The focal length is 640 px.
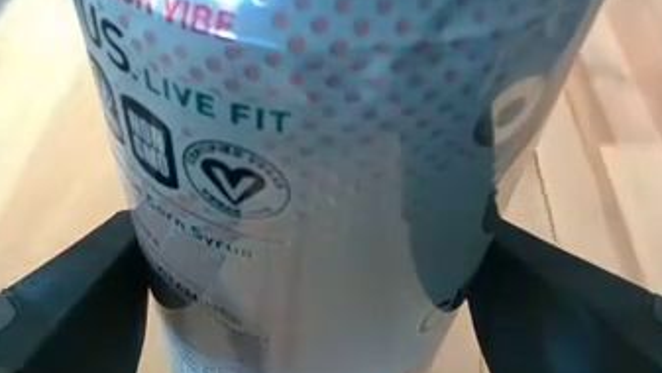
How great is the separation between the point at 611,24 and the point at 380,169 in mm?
586

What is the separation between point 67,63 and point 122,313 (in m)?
0.294

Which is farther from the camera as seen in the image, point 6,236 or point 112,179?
point 112,179

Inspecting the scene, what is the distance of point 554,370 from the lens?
8.5 cm

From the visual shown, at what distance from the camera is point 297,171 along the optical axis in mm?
64

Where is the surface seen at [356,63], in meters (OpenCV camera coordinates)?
(0.002, -0.011, 0.055)

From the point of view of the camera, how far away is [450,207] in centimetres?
7.4

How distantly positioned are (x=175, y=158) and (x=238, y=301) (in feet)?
0.079

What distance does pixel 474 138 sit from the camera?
6.6 centimetres

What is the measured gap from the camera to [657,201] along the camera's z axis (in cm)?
44.9

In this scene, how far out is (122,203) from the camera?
0.270 meters

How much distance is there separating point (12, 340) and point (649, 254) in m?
0.427

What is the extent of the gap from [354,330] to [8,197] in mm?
239

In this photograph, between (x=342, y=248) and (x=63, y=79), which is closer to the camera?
(x=342, y=248)

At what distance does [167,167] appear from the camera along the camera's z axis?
0.068m

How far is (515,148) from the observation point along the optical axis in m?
0.073

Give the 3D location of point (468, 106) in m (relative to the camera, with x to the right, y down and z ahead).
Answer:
(0.013, -0.008, 0.062)

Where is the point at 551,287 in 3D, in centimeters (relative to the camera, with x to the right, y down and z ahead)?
(2.7, 1.2, 8.4)

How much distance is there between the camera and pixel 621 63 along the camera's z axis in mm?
545

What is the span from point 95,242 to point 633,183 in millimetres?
441

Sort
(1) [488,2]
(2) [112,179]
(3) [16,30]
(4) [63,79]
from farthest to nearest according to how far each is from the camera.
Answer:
(3) [16,30] → (4) [63,79] → (2) [112,179] → (1) [488,2]

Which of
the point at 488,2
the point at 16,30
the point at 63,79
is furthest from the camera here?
the point at 16,30

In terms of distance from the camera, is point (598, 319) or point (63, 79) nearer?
point (598, 319)
